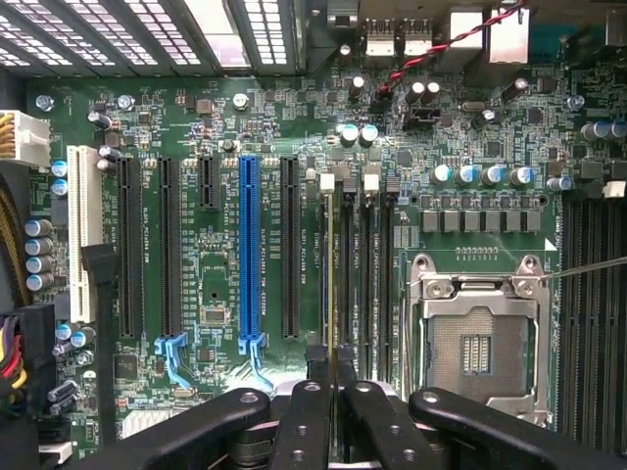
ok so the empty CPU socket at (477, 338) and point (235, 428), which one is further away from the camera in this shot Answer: empty CPU socket at (477, 338)
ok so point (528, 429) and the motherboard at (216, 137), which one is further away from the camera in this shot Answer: motherboard at (216, 137)
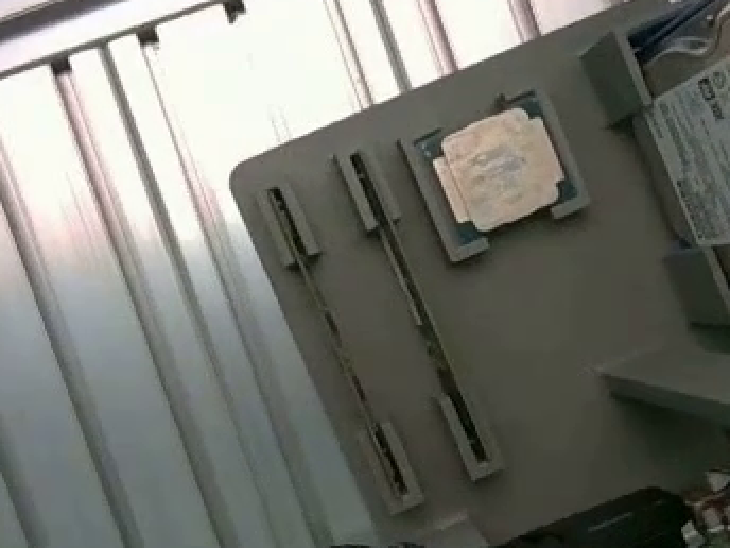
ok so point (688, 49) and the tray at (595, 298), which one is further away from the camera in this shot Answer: tray at (595, 298)
